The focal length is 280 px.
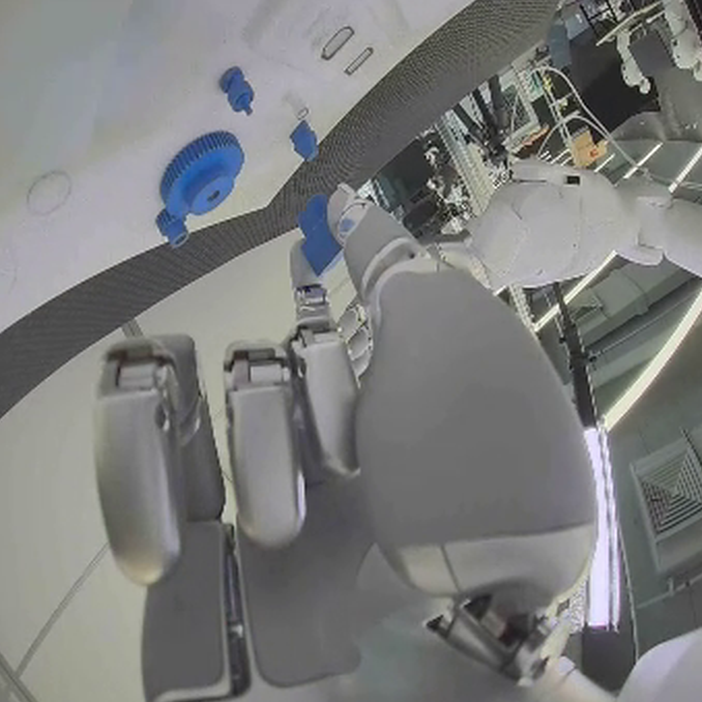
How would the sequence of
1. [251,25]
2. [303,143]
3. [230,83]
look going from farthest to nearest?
[303,143]
[230,83]
[251,25]

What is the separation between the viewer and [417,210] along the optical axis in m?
1.935

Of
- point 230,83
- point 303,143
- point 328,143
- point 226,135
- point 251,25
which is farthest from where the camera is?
point 328,143

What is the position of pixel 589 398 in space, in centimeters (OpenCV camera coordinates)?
(57.0, 11.0, 52.3)

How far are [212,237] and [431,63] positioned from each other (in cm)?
31.0

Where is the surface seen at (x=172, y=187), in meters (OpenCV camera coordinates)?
(-0.113, -0.077, 0.143)

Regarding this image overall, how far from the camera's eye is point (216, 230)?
298 mm

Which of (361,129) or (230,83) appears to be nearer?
(230,83)

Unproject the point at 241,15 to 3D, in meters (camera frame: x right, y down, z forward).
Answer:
(-0.053, -0.115, 0.082)

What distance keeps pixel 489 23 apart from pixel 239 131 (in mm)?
305

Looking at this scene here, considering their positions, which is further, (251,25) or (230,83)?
(230,83)

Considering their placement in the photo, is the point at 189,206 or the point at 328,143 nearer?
the point at 189,206

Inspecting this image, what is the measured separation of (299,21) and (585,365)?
0.779 m

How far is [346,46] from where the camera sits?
139 millimetres

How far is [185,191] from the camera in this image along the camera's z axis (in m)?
0.154

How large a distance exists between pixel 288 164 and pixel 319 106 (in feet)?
0.265

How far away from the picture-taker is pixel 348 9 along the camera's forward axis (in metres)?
0.108

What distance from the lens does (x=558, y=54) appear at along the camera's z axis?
1.203 m

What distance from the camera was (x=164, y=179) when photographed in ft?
0.468

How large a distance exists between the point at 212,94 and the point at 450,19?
22.2 centimetres

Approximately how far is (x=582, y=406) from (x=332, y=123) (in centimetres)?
71.3

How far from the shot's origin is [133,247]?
0.178 metres

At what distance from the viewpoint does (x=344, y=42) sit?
0.134 m
